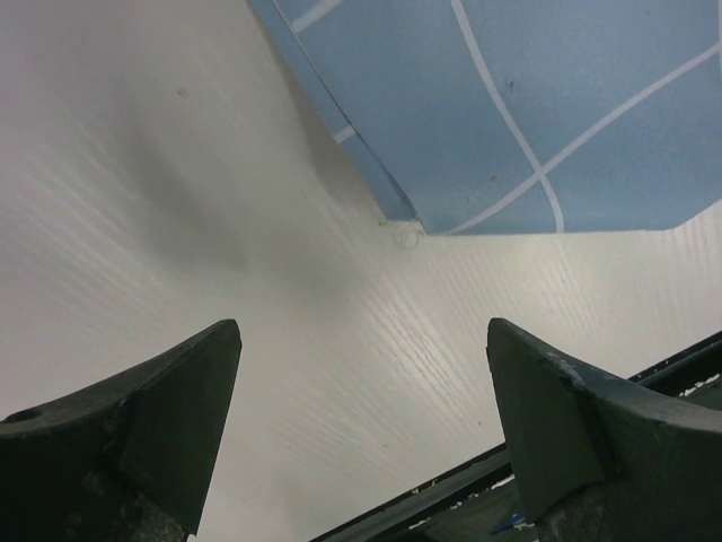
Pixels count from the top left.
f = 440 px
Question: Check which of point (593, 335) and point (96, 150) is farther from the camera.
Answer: point (593, 335)

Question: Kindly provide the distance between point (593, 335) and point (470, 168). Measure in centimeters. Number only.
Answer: 14.0

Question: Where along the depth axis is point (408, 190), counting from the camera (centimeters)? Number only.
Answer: 15.0

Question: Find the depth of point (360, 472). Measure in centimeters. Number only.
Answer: 26.9

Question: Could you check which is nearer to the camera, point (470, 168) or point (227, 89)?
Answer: point (227, 89)

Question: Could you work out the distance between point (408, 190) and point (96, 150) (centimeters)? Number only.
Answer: 10.0

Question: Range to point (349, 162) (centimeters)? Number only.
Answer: 15.5

